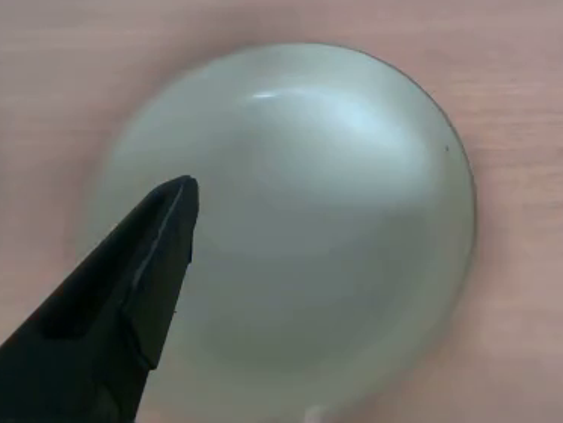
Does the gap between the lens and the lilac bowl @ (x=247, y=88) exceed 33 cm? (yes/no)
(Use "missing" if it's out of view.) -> missing
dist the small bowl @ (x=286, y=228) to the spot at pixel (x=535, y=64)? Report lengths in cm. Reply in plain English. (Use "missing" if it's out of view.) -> My estimate is 15.3 cm.
